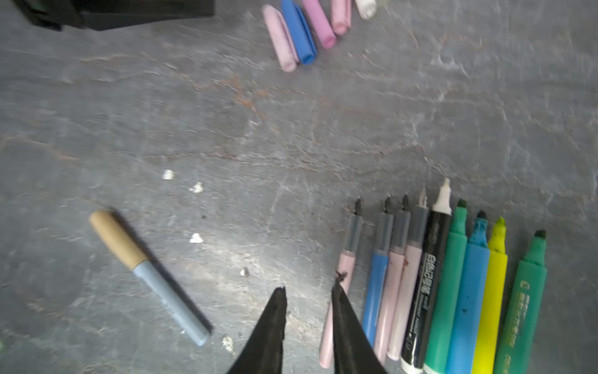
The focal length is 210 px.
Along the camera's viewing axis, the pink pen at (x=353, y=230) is eighteen centimetres out.
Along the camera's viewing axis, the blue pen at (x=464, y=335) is fifteen centimetres out.
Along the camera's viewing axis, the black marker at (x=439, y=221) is sixteen centimetres out.
